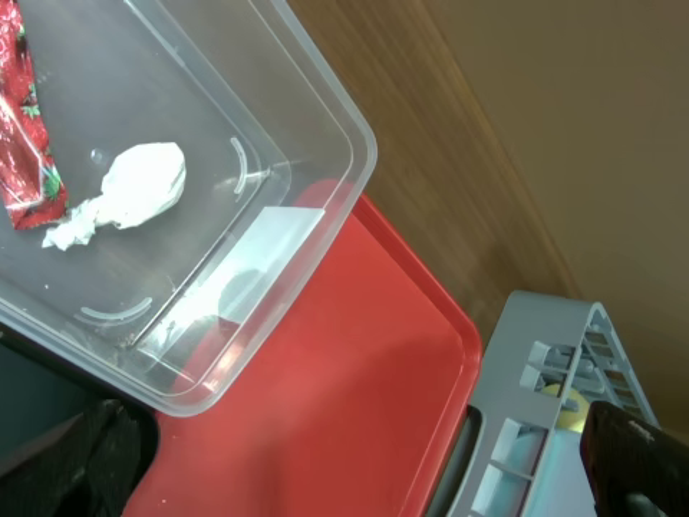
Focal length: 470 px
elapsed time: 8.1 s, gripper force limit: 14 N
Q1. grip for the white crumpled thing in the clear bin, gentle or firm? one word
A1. Gentle

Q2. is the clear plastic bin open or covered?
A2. It's open, with no lid on it.

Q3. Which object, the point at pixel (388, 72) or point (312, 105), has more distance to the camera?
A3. I think the point at pixel (388, 72).

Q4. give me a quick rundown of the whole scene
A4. A clear plastic bin holds a shiny red wrapper with a strawberry print and a white crumpled, twisted item. It overlaps a red tray, and a grey plastic holder with slots sits at the lower right. There's a wood-grain surface behind them, and dark gripper parts show at the bottom corners.

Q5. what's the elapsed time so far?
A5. 8.1 s elapsed

